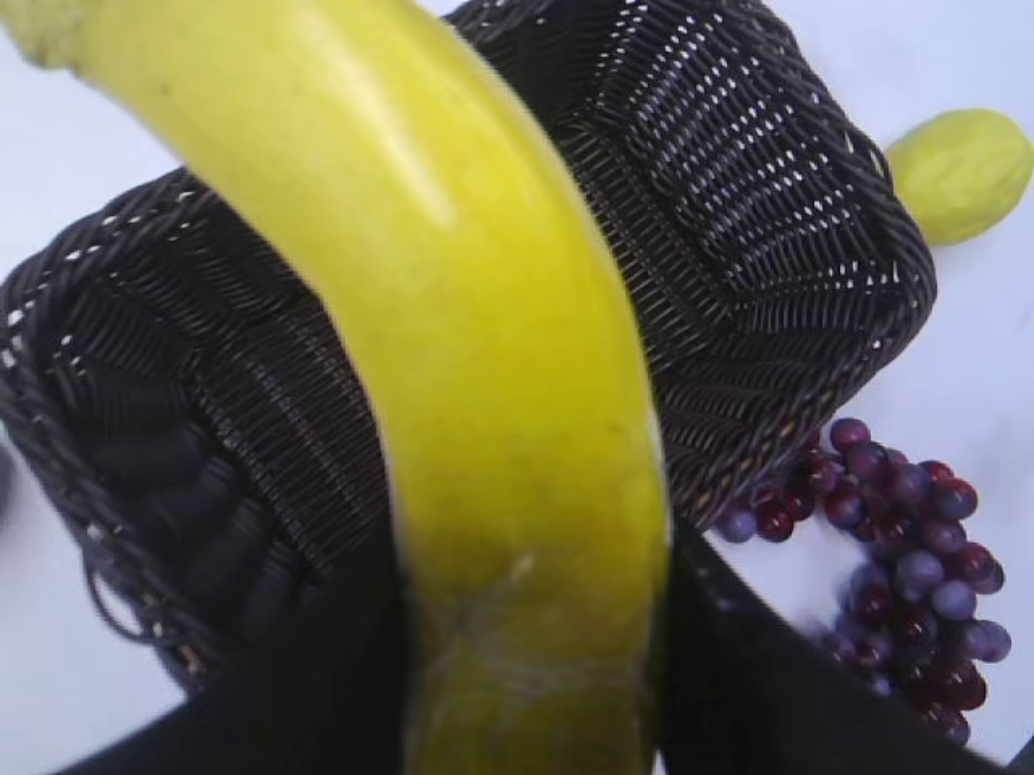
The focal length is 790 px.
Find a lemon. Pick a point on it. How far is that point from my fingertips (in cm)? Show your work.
Where the fingertips would meet: at (536, 578), depth ≈ 12.0 cm
Lemon: at (962, 171), depth ≈ 36.4 cm
Forward = object depth − fingertip depth = 36.4 − 12.0 = 24.4 cm
Right of the fingertips ≈ 19.8 cm
Down from the fingertips ≈ -12.0 cm
Distance = √(forward² + right² + down²) = √(24.4² + 19.8² + (-12.0)²) = 33.6 cm
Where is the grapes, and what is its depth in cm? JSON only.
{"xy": [905, 565], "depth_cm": 36.1}
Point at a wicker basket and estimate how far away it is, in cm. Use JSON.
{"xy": [792, 291], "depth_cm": 35.0}
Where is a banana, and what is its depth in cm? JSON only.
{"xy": [487, 372], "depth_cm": 8.4}
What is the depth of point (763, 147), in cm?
33.0
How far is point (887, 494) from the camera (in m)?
0.363
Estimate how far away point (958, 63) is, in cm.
42.2
